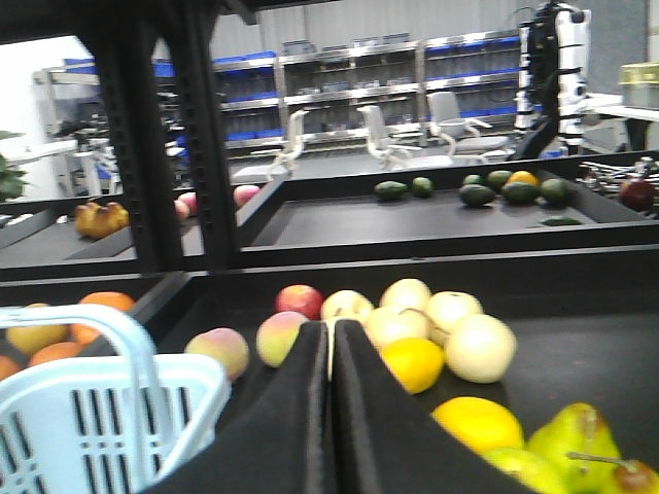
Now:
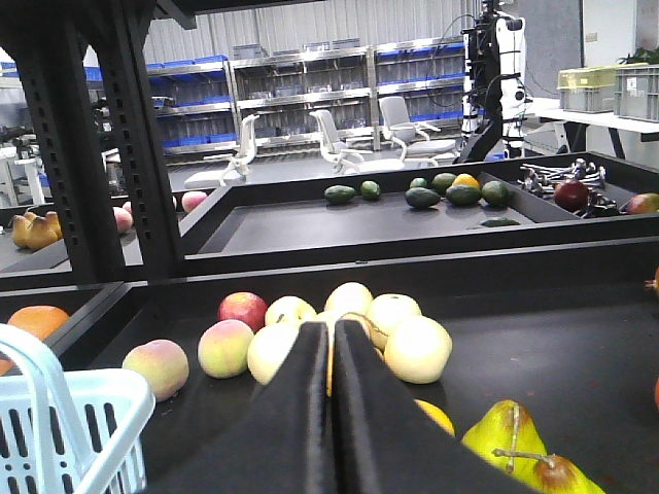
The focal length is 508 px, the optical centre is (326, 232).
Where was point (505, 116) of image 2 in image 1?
[562, 112]
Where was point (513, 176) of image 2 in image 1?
[571, 174]
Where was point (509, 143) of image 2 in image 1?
[566, 140]
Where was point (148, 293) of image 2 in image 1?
[207, 283]
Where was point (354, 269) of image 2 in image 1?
[410, 265]
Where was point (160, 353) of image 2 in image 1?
[222, 341]
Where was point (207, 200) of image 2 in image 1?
[260, 193]
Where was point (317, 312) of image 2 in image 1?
[375, 307]
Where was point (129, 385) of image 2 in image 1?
[204, 370]
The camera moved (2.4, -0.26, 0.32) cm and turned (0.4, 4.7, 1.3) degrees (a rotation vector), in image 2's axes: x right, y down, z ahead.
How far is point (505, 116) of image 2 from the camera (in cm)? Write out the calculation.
Same point in image 1: (562, 112)
Lens distortion: small
Corrected for the turn = (562, 112) rotated by (-0.4, -4.7, -1.3) degrees = (510, 115)
Parallax in x = 510 - 505 = 5 px, too small to triangulate
Depth ≈ 236.4 cm
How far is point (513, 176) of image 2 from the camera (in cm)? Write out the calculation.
Same point in image 1: (571, 174)
Lens distortion: small
Corrected for the turn = (571, 174) rotated by (-0.4, -4.7, -1.3) degrees = (520, 175)
Parallax in x = 520 - 513 = 7 px, too small to triangulate
Depth ≈ 160.0 cm
